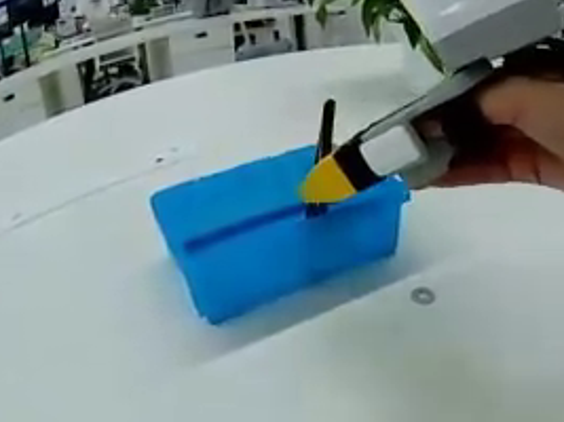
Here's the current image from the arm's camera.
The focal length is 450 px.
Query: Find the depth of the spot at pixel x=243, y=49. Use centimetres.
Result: 369.9 centimetres
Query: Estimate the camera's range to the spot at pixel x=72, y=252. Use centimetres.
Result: 40.1 centimetres
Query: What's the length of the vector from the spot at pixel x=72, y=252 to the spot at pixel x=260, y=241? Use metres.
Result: 0.231 metres
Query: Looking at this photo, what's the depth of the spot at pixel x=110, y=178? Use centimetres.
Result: 54.0 centimetres
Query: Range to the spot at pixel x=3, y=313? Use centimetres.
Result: 33.7 centimetres
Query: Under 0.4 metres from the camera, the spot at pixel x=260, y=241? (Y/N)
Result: Y
